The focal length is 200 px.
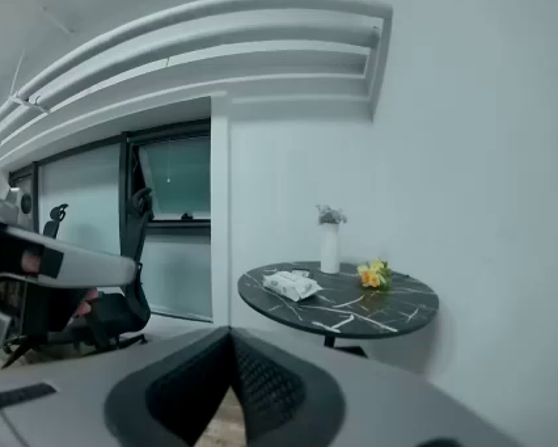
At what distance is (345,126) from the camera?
1.234 meters

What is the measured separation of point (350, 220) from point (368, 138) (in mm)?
555

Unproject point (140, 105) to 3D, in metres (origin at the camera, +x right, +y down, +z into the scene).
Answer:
(-0.978, -0.909, 1.123)

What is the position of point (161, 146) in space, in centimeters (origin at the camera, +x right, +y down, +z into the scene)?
(-104.6, -73.5, 154.8)

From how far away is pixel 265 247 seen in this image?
1220 mm

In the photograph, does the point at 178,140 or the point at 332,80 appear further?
the point at 178,140

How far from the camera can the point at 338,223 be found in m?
0.952

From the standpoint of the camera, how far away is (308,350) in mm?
81

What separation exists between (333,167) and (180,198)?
1302 mm

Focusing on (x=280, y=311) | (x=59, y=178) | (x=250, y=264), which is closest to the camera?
(x=280, y=311)

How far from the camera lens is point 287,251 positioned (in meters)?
1.225

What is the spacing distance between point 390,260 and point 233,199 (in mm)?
1001

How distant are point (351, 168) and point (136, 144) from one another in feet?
5.790

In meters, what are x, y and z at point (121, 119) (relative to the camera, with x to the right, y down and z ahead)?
(-1.204, -0.861, 1.160)

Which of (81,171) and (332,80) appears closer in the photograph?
(332,80)

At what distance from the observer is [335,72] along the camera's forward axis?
1.230m

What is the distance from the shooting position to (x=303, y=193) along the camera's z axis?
1227 mm

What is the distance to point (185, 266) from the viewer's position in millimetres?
1518

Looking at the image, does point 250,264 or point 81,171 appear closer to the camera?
point 250,264

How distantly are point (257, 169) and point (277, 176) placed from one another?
129mm

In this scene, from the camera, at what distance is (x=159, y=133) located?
1.388 metres

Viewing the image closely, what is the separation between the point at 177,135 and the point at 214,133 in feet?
1.770

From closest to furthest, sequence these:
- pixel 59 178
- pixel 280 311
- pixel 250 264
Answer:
pixel 280 311
pixel 250 264
pixel 59 178
